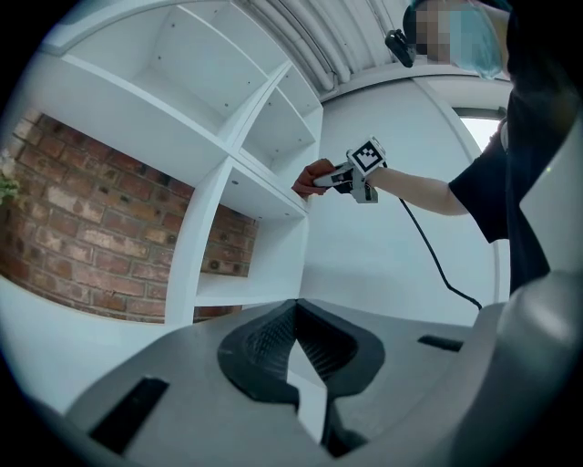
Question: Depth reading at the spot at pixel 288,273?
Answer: around 16.1 in

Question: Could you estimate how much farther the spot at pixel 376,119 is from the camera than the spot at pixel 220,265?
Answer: around 9.9 in

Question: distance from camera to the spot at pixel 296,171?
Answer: around 20.6 in

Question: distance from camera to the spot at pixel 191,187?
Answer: around 16.5 in

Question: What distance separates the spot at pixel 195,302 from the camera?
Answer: around 6.9 in

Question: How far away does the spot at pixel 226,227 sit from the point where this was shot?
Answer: around 20.9 in

